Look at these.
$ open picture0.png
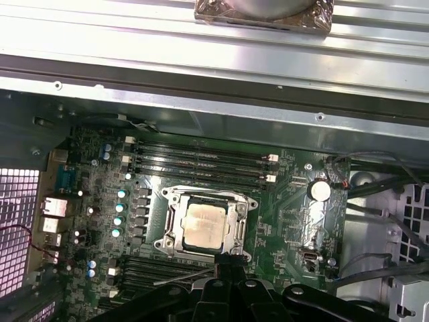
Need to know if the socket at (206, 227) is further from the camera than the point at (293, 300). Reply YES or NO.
YES
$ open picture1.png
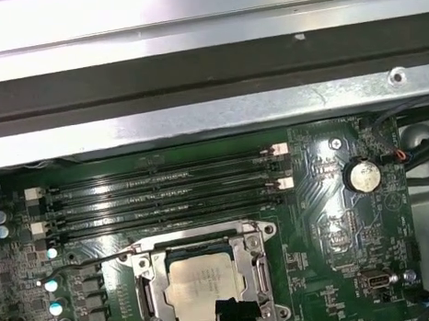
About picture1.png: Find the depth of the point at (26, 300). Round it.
9 in
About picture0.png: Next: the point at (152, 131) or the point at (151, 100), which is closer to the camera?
the point at (151, 100)
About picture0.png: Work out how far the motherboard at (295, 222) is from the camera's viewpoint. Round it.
11 in
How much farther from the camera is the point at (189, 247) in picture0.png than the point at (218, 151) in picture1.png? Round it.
2 in
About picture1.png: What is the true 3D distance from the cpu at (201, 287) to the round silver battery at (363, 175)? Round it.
5 in
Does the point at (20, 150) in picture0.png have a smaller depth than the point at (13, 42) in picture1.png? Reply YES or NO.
YES
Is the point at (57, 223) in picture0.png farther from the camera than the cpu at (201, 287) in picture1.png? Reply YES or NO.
YES
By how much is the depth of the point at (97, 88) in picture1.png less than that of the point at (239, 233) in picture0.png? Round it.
8 in
